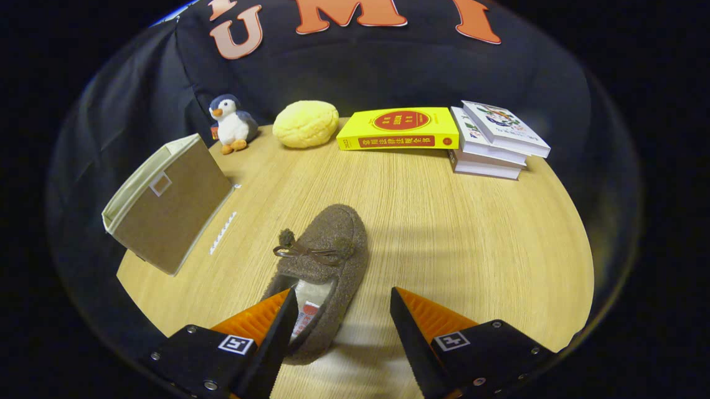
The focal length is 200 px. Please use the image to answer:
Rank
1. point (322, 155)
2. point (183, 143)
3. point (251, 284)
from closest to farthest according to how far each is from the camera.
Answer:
point (251, 284) → point (183, 143) → point (322, 155)

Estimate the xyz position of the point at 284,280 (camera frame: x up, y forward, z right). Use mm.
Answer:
(-91, 177, -69)

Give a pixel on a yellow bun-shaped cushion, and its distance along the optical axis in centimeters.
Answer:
(305, 123), 42.2 centimeters

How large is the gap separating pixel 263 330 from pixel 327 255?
12.2 cm

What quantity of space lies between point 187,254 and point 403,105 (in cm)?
74.0

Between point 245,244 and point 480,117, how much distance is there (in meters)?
0.55

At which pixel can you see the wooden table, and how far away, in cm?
[468,239], 25.2 cm

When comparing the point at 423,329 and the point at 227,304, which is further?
the point at 227,304

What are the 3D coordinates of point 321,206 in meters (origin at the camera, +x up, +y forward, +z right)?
(-0.014, 0.339, -0.057)

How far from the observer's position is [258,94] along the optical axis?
0.69 meters

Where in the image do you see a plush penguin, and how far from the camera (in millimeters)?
(231, 124), 509 millimeters

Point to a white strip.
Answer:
[222, 233]

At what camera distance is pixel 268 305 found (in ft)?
0.35

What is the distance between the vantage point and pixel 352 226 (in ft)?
0.77

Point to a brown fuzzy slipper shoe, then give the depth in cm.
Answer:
(324, 252), 19.7 cm

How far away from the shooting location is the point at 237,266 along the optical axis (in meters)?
0.27

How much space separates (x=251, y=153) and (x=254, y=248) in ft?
1.23

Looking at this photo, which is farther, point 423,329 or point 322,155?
point 322,155

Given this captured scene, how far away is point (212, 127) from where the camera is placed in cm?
53.3

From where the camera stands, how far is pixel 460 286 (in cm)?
20.8

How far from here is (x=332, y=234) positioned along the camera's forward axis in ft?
0.71

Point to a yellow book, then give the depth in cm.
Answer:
(400, 129), 39.7 cm

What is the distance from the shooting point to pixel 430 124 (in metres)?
0.39
